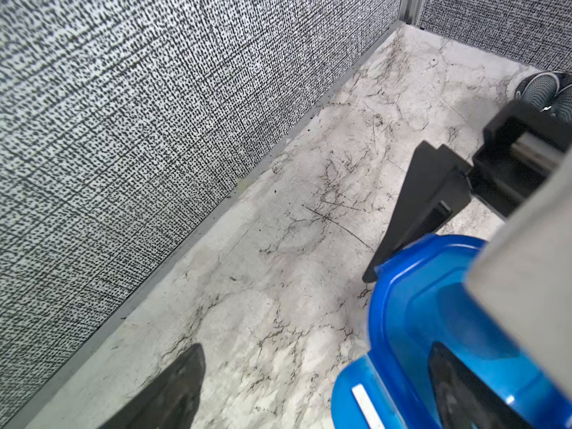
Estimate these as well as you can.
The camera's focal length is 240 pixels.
(1) Estimate the camera's range to the spot at pixel (64, 18).
Solution: roughly 16.2 cm
(2) What is the depth value of the spot at pixel (283, 298)?
Solution: roughly 24.4 cm
(3) What's the camera's distance to the spot at pixel (381, 94)?
Solution: roughly 34.7 cm
(4) Can you see whether the spot at pixel (216, 66) or the spot at pixel (374, 87) is farther from the camera?
Solution: the spot at pixel (374, 87)
